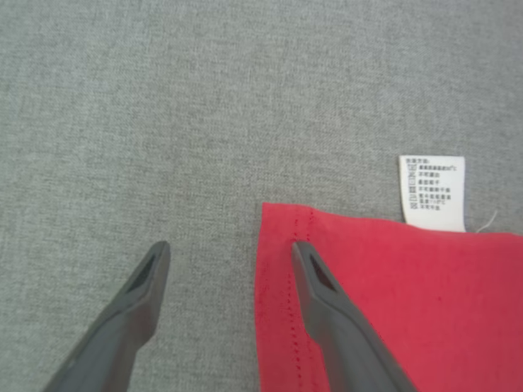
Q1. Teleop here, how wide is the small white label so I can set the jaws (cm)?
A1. 2.4 centimetres or so.

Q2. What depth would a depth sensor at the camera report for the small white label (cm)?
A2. Maybe 11.8 centimetres.

